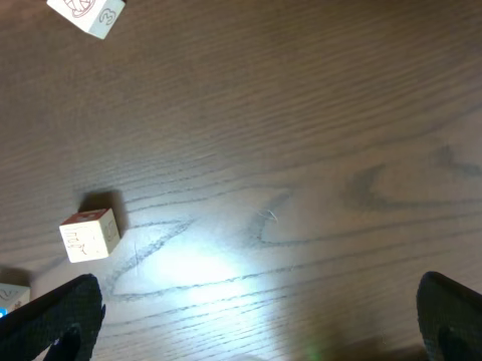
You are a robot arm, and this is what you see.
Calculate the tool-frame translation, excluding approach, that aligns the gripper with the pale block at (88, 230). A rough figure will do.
left by 12 centimetres / down by 6 centimetres

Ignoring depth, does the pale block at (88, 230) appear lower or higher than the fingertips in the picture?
higher

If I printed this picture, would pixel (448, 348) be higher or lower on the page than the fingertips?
lower

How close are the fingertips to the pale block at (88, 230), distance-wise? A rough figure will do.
about 19 centimetres

